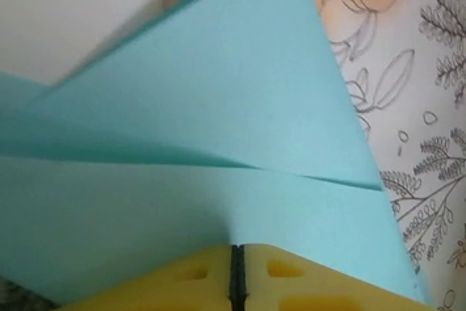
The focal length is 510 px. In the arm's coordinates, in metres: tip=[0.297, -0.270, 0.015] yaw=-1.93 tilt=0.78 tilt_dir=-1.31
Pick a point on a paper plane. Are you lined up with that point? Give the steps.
Paper plane: at (196, 131)
Where the gripper would land if it went straight down: (226, 262)
Gap right in the image ≈ -0.009 m
Gap up in the image ≈ 0.027 m
Image right, in the arm's axes = (cos(yaw), sin(yaw)) = (cos(-1.93), sin(-1.93)) = (-0.352, -0.936)
Image up, in the arm's axes = (-sin(yaw), cos(yaw)) = (0.936, -0.352)
Move = gap right · image right + gap up · image up = -0.009 · (-0.352, -0.936) + 0.027 · (0.936, -0.352) = (0.028, -0.001) m
Target = tip + move = (0.297, -0.270) + (0.028, -0.001) = (0.325, -0.271) m
Length of the move = √(0.028² + (-0.001)²) = 0.028 m
Lined up (within 0.02 m)? 0.028 ≥ 0.02, so no
